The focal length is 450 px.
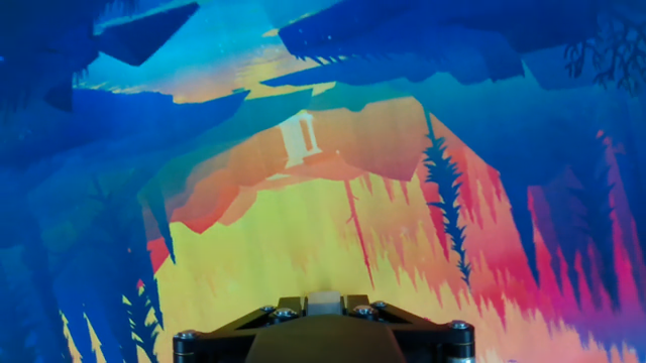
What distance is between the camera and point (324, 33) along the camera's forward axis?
279 millimetres

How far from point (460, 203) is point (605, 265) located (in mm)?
98

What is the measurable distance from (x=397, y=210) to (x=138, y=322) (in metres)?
0.183

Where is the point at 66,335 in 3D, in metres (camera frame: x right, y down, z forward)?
(-0.172, 0.097, 0.301)

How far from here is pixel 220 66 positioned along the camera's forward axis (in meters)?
0.282

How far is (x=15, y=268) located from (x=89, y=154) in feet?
0.300

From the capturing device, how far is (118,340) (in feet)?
0.986

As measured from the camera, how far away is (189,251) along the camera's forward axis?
0.963 ft

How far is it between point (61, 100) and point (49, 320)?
14.4cm

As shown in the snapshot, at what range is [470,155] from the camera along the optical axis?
0.927 ft

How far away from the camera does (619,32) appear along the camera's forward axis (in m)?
0.273

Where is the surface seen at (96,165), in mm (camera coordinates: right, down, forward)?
(-146, -14, 290)

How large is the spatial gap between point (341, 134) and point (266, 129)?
0.154 feet

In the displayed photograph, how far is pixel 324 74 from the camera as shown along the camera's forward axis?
0.281 metres

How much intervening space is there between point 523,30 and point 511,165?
8.1cm

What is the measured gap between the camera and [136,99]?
286 millimetres

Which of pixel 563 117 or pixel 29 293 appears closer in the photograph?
pixel 563 117

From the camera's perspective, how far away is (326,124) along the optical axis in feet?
0.932

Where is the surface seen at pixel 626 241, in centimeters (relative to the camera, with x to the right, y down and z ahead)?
(18.6, 3.3, 28.3)
